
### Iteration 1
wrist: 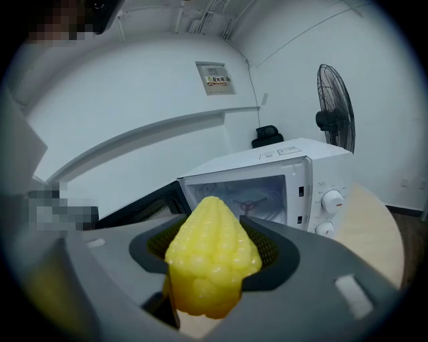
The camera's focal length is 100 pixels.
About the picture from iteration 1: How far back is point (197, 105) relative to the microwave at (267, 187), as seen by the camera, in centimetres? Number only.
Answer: 53.2

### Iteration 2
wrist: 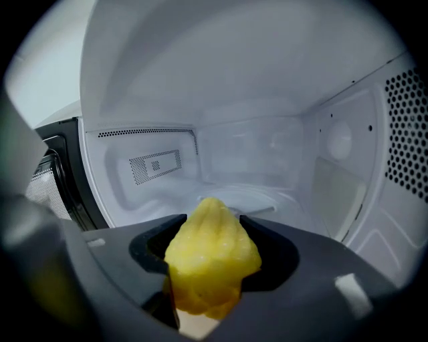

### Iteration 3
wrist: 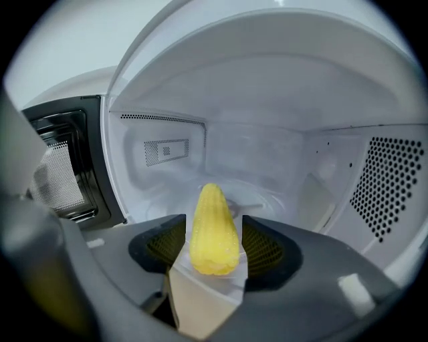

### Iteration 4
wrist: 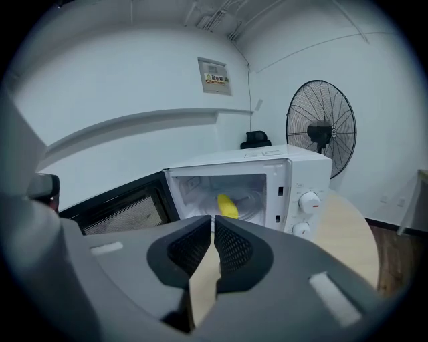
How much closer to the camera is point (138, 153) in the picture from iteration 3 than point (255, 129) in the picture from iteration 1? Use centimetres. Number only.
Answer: 116.4
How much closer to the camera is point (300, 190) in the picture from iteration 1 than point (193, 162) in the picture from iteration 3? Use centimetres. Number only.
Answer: 17.2
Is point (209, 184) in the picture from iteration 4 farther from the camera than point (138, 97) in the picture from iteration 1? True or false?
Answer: False
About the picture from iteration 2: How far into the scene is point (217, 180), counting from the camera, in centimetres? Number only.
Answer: 31.3
